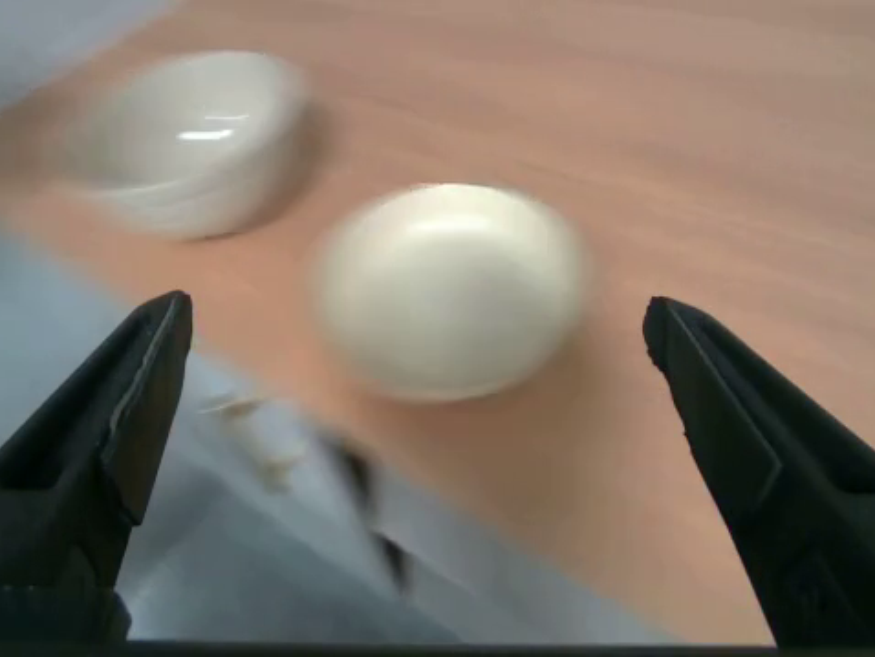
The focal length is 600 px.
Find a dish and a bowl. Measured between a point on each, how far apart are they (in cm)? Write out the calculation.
Dish: pixel (449, 288), depth ≈ 30.7 cm
Bowl: pixel (191, 118), depth ≈ 42.1 cm
Difference in the image plane ≈ 21.1 cm
Depth difference = 42.1 - 30.7 = 11.4 cm
Total distance = √(difference in the image plane² + depth difference²) = √(21.1² + 11.4²) = 24.0 cm
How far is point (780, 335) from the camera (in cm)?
26.2
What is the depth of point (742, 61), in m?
0.408
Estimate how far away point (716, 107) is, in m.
0.378
